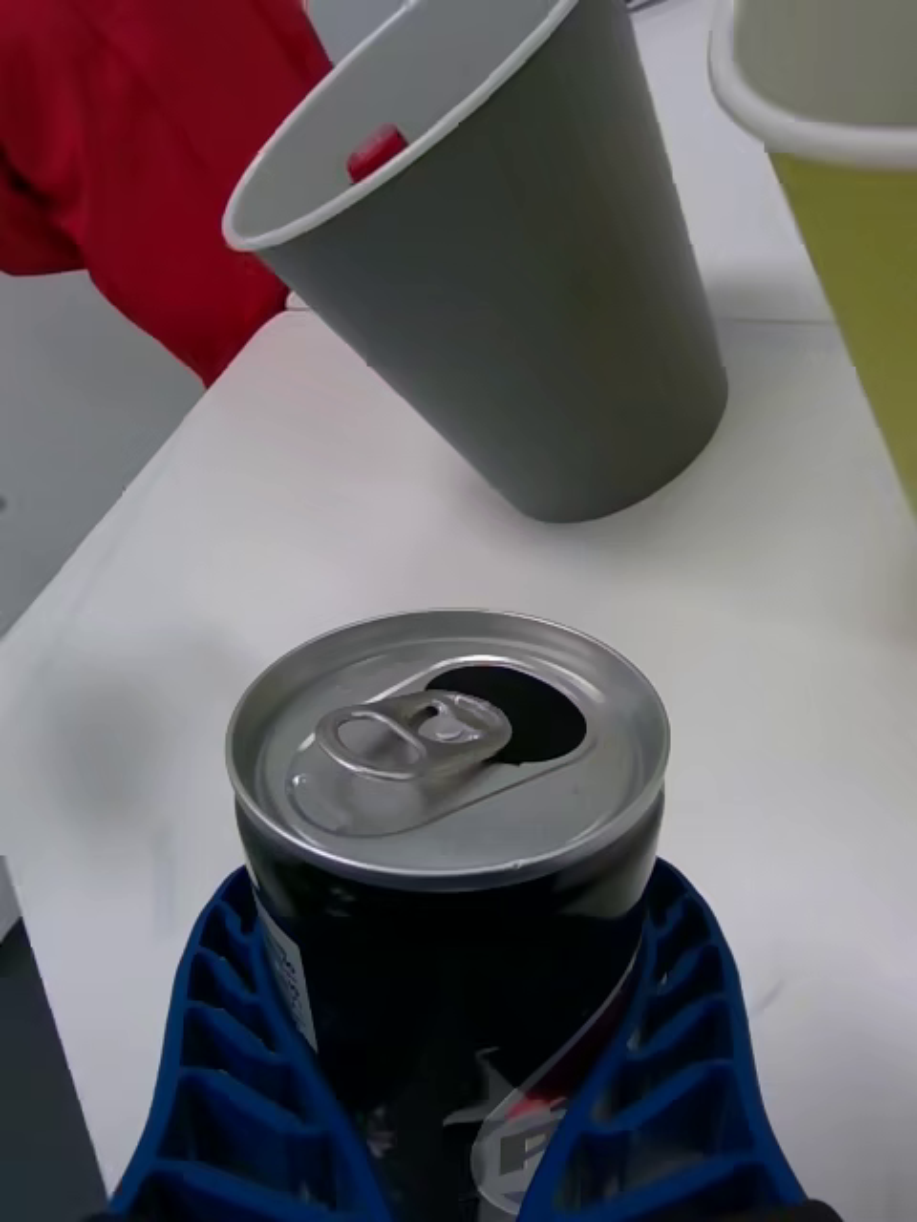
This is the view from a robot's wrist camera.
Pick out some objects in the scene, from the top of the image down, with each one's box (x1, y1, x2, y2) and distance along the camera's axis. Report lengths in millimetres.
red object: [0, 0, 331, 382], 885 mm
yellow-green bin: [709, 0, 917, 512], 211 mm
gray bin: [224, 0, 726, 521], 279 mm
red object: [346, 124, 409, 183], 339 mm

